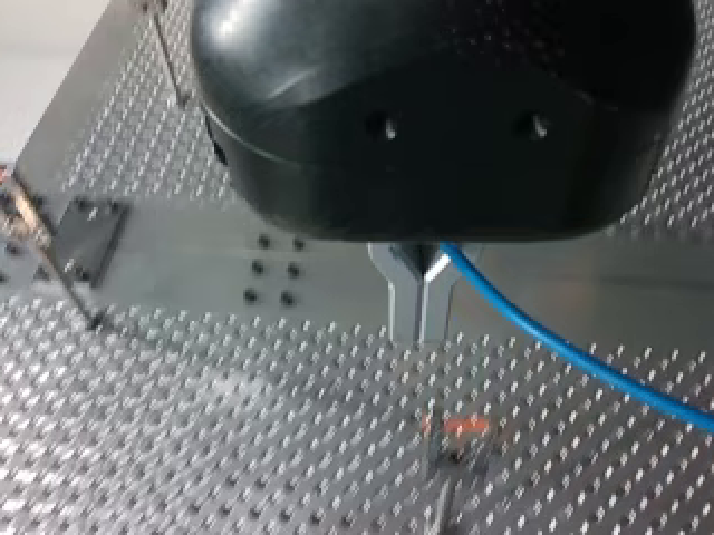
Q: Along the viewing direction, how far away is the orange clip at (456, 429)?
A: 47.6 cm.
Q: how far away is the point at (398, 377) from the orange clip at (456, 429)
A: 5.8 cm.
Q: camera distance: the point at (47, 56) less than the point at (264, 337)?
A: No.
